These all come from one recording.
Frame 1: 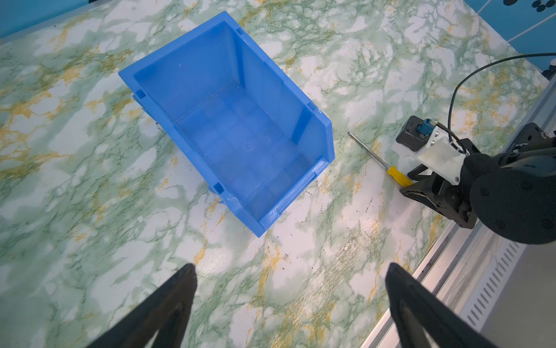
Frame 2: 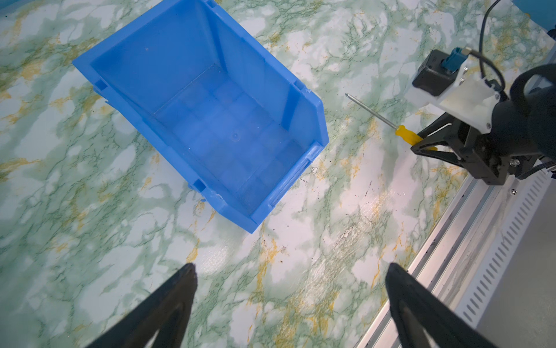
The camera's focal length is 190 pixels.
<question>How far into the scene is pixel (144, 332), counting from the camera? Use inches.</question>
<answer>Estimated at 2.6 inches.</answer>
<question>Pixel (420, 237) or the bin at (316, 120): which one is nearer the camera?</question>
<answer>The bin at (316, 120), by the look of it.</answer>
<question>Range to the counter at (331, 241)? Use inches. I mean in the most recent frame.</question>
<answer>About 11.7 inches from the camera.</answer>
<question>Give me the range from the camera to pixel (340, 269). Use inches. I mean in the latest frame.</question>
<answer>It's 11.4 inches away.</answer>
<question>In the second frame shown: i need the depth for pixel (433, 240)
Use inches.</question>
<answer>Estimated at 12.6 inches.</answer>
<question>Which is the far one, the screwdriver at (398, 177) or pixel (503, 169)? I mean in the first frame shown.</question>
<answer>Looks like the screwdriver at (398, 177).</answer>
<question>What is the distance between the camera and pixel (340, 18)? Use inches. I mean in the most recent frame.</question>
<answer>The depth is 15.1 inches.</answer>
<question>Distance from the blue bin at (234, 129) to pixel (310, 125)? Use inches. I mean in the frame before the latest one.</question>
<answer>Around 5.6 inches, point to point.</answer>
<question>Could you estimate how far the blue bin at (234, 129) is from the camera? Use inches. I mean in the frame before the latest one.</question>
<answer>13.3 inches or so.</answer>
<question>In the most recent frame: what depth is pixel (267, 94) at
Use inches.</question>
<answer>About 10.8 inches.</answer>
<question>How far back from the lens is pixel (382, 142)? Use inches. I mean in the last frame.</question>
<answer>Close to 13.4 inches.</answer>
